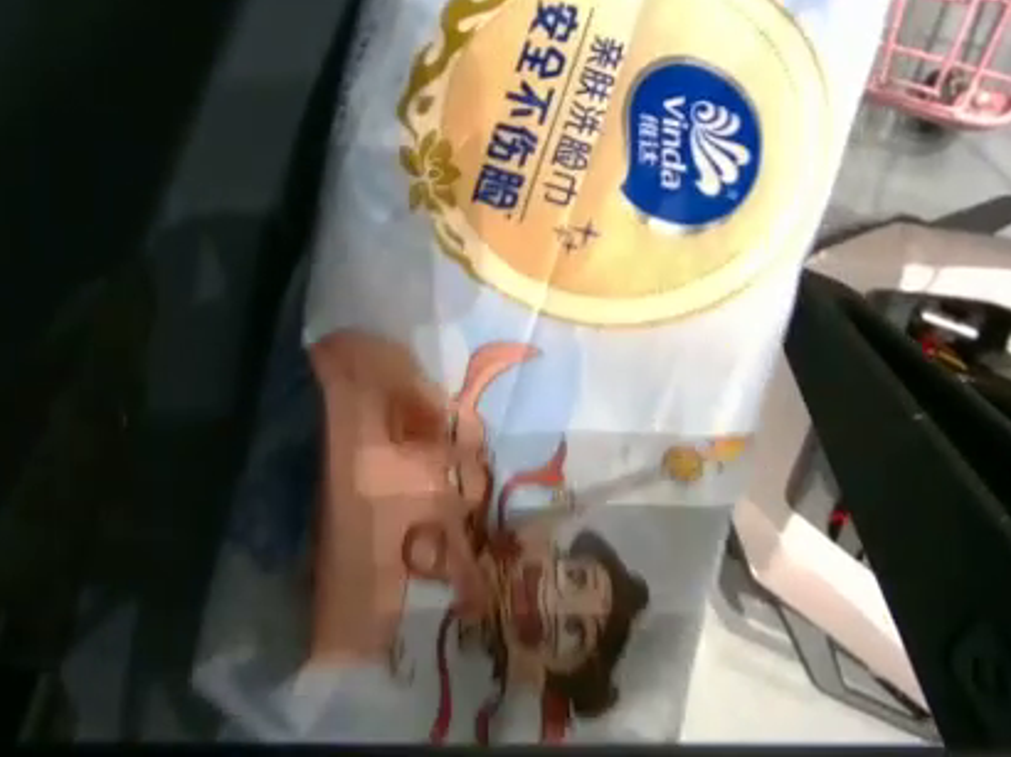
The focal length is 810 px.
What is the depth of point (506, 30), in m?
0.12
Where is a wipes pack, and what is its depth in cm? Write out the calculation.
Location: (625, 16)
Endpoints: (321, 230), (776, 360)
Size in the image = sqrt((776 - 321)^2 + (360 - 230)^2) = 473 px
Physical size ≈ 7.4 cm
Depth = focal length * physical size / size in the image = 810 * 7.4 / 473 = 12.7 cm
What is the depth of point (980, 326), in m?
0.97
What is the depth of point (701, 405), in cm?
12.2
